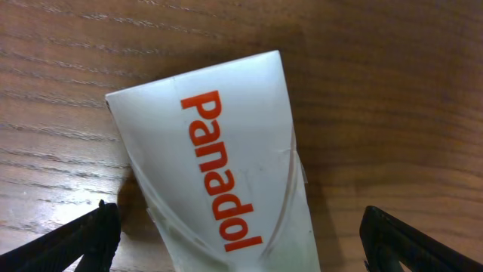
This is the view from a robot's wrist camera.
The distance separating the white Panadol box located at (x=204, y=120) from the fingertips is 1.9 inches.
